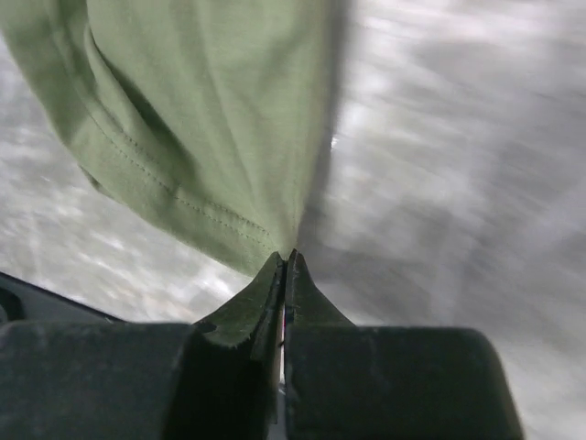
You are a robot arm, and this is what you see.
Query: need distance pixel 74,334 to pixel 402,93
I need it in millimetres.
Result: 117 millimetres
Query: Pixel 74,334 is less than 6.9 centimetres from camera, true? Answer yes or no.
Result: yes
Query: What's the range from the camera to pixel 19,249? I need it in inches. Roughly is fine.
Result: 9 inches
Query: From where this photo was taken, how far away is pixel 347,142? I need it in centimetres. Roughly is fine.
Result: 13 centimetres
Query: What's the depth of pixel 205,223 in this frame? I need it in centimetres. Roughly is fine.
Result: 17 centimetres
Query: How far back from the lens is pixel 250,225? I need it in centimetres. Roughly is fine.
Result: 16 centimetres
